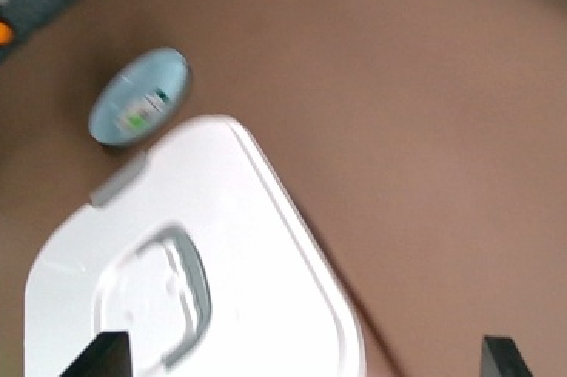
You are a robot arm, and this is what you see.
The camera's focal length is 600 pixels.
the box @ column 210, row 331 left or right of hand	Left
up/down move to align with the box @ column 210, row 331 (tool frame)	Down 9.3cm
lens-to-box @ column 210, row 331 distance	38.1cm
